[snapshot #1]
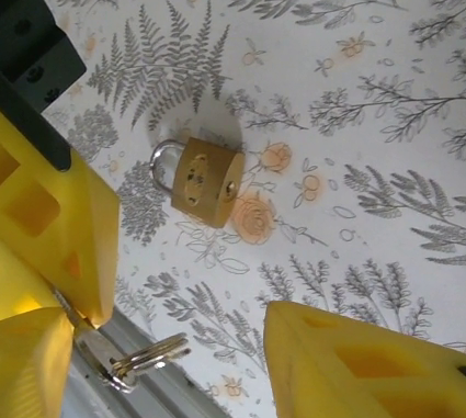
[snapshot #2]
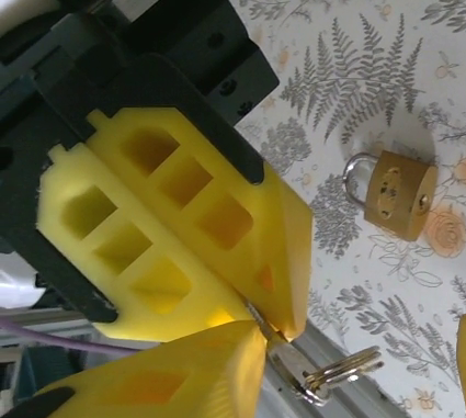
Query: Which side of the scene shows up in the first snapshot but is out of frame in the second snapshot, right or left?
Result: Right.
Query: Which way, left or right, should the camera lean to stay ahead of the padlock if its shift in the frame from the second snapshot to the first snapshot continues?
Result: Left.
